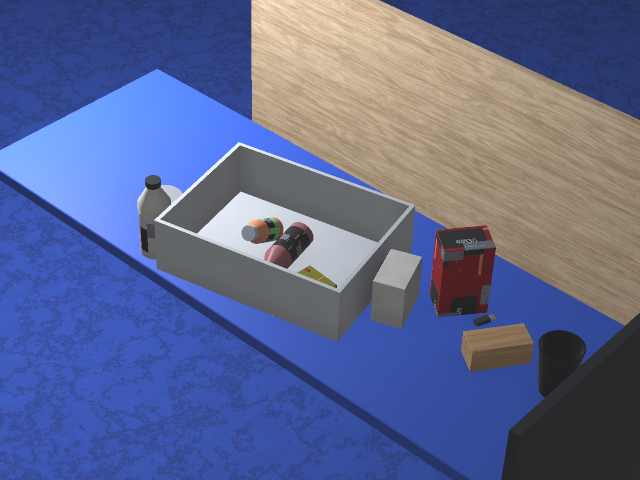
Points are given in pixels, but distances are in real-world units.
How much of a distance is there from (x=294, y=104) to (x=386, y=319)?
105.6 centimetres

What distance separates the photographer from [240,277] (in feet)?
8.642

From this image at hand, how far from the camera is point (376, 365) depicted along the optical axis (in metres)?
2.552

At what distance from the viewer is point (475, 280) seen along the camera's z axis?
2.613m

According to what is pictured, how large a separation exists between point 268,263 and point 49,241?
1.400m

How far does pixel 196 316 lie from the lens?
11.837 ft

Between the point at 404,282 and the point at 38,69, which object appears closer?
the point at 404,282

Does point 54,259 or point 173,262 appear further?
point 54,259

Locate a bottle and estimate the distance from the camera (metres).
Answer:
[290,245], 2.728 metres

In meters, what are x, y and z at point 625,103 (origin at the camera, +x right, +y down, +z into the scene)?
(0.954, -0.426, 4.429)

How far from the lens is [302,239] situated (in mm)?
2753

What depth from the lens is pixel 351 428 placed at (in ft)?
10.891

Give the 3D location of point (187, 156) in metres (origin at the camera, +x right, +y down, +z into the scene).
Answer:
(-0.284, -0.179, 3.036)

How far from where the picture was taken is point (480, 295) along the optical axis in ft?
8.659

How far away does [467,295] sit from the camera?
8.640 feet

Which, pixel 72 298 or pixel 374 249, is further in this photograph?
pixel 72 298

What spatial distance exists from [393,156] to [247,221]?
0.632m

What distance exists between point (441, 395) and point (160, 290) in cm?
134.8
